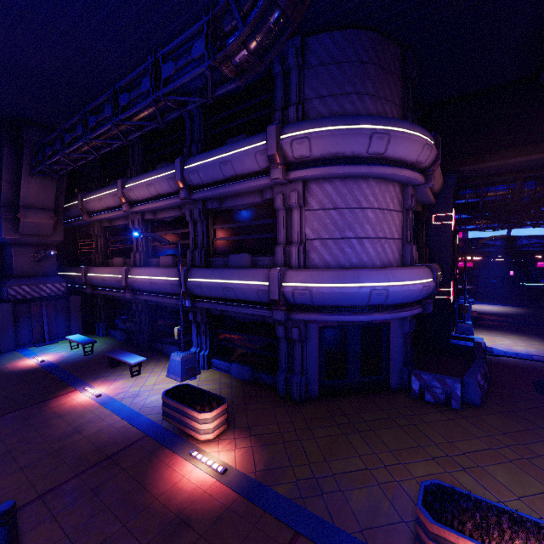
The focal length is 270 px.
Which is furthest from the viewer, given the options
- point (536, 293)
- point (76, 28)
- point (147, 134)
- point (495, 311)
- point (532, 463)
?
point (536, 293)

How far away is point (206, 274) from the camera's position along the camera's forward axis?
1105cm

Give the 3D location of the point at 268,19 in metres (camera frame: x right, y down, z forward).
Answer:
(-0.09, -5.84, 6.30)

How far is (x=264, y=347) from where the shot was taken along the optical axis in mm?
11078

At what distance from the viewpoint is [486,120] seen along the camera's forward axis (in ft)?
41.4

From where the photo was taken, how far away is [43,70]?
10.9 metres

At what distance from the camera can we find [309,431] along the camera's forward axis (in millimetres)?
7965

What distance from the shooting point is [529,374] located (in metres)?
11.5

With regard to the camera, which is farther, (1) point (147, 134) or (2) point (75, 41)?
(1) point (147, 134)

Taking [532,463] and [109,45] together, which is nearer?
[532,463]

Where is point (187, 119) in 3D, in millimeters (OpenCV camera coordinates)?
(-3843, -6933, 12359)

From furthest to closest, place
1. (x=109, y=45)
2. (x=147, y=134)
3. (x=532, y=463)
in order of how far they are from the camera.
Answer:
(x=147, y=134) → (x=109, y=45) → (x=532, y=463)

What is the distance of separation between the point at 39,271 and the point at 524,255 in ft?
225

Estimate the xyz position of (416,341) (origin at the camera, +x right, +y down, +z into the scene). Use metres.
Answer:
(7.66, 3.68, 14.45)

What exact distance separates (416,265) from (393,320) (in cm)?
222

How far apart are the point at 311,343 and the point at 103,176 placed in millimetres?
17343

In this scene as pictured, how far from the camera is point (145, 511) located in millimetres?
5523

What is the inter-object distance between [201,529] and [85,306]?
20.5 metres

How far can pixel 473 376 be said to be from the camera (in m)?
9.43

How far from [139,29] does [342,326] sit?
12211 mm

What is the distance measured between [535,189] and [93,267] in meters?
26.0

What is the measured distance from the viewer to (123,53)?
10.0 metres

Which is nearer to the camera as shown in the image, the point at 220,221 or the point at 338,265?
the point at 338,265
